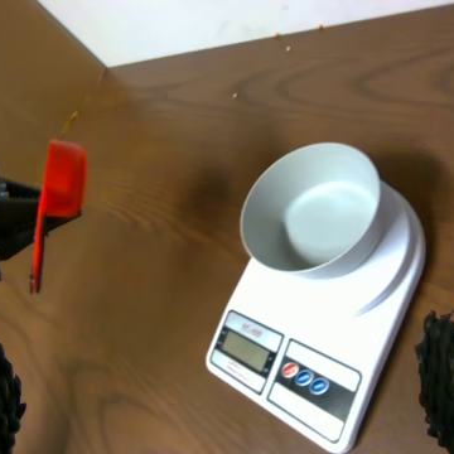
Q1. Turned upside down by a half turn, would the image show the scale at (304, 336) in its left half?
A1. yes

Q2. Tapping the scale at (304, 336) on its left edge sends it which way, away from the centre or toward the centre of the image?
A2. away from the centre

